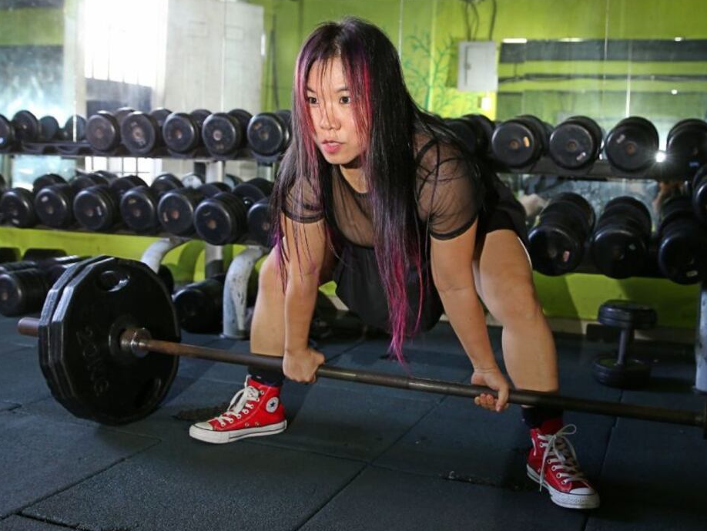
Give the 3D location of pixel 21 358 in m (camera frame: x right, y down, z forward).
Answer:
(-1.19, 0.33, 2.83)

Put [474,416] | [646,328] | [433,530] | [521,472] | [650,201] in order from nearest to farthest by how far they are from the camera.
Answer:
1. [433,530]
2. [521,472]
3. [474,416]
4. [646,328]
5. [650,201]

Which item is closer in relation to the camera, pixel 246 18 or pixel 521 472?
pixel 521 472

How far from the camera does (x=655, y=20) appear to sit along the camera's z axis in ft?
14.9

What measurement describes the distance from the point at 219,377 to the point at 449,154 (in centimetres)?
144

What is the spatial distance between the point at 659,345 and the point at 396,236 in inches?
92.4

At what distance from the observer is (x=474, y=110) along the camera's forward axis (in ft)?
15.6

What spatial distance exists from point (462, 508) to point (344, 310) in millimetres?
2182

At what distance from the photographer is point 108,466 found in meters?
1.83

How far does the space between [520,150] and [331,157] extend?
1.78 m

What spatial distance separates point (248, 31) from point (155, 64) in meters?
0.61

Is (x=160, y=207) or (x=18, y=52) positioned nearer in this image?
(x=160, y=207)

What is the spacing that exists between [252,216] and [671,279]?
1590mm

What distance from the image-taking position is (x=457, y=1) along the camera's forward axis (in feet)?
16.1

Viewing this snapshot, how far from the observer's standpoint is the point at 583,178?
320 centimetres

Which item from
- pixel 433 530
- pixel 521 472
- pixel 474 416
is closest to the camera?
pixel 433 530

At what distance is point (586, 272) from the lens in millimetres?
2906

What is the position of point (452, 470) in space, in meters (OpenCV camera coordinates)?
(0.24, 0.49, 1.92)

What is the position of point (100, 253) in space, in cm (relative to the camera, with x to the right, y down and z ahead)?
(-147, -7, 459)

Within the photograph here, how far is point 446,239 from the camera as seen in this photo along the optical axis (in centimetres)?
154

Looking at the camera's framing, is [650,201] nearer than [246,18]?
Yes

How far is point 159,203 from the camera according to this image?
3.44 m

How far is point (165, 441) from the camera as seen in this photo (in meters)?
2.01
